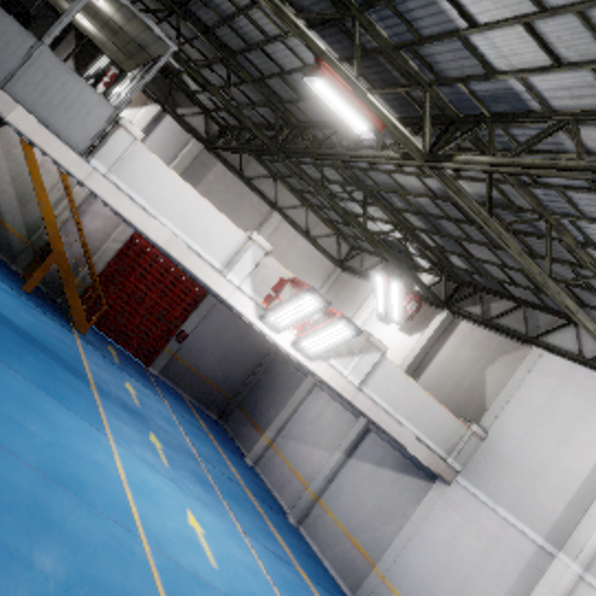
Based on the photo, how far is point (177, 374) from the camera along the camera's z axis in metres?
28.3

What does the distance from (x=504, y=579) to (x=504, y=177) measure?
853cm

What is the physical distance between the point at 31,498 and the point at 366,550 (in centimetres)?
1194

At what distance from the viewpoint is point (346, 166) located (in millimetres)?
20634

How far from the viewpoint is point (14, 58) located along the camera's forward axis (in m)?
12.6

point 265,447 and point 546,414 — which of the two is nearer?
point 546,414

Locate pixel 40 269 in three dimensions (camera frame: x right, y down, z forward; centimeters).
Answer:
(-854, -101, 2263)

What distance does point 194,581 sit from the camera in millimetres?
11908

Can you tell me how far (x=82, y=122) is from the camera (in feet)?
44.0

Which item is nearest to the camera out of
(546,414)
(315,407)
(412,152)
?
(412,152)

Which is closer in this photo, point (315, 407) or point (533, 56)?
point (533, 56)

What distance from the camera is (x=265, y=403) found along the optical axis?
27.9m

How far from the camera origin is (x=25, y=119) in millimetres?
12938

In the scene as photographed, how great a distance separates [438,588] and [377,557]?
240 centimetres

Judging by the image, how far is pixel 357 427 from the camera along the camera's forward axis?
22.7 meters

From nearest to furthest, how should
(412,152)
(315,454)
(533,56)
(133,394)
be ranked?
(533,56), (412,152), (133,394), (315,454)

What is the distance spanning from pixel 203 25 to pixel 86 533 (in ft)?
42.4

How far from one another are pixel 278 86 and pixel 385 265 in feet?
34.5

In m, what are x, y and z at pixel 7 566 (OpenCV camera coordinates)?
(-3.20, 2.87, 7.92)

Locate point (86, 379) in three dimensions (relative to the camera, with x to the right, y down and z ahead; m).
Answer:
(-5.57, 2.03, 18.42)

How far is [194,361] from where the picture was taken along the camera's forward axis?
2843cm

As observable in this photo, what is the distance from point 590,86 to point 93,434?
438 inches

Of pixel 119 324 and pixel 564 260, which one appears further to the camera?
pixel 119 324
